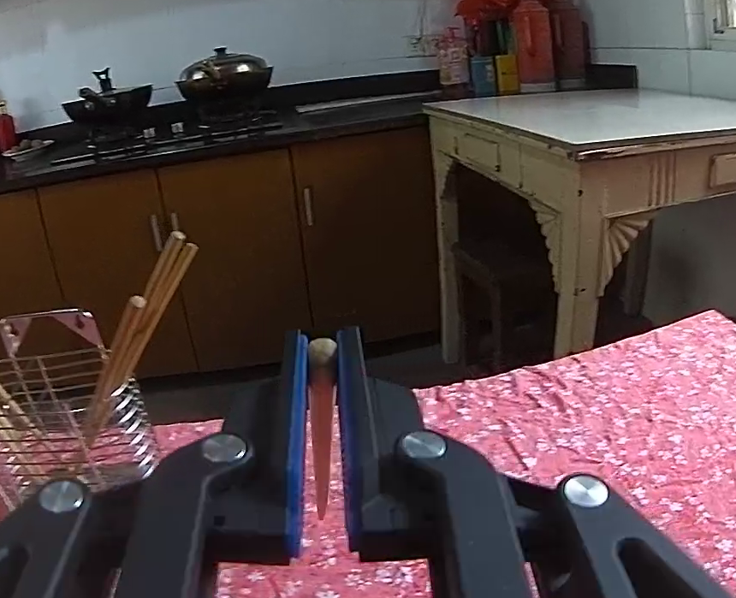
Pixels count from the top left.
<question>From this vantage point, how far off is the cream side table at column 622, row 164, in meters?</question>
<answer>The z-distance from the camera to the cream side table at column 622, row 164 is 0.697 m.</answer>
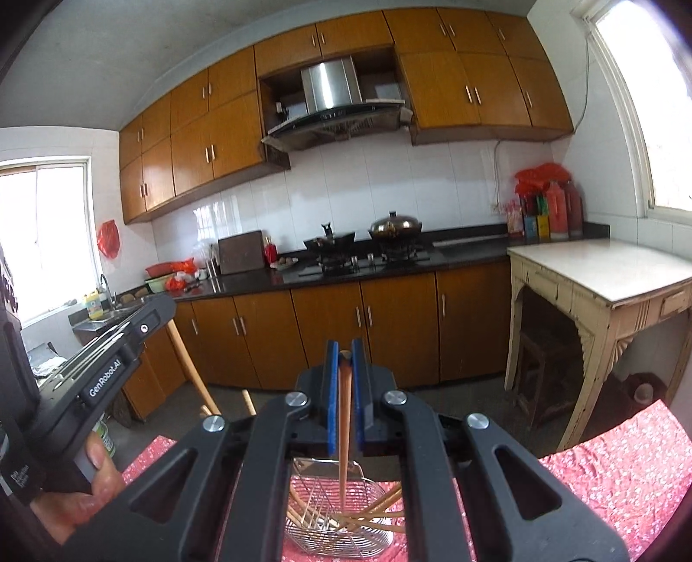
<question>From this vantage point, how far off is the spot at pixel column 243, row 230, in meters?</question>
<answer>The z-distance from the camera to the spot at pixel column 243, row 230 is 1.939 m.</answer>
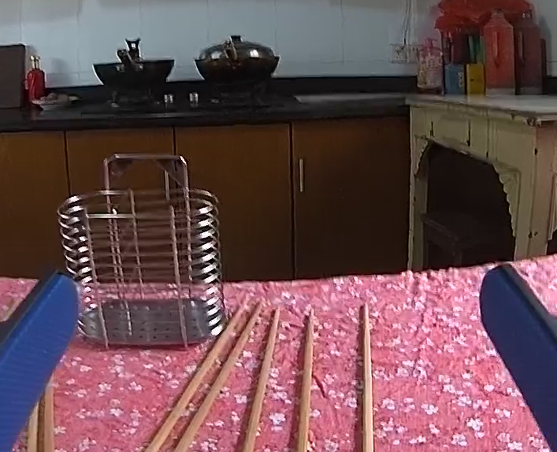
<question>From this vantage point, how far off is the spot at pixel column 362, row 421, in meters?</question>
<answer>The z-distance from the camera to the spot at pixel column 362, row 421 is 0.325 m.</answer>
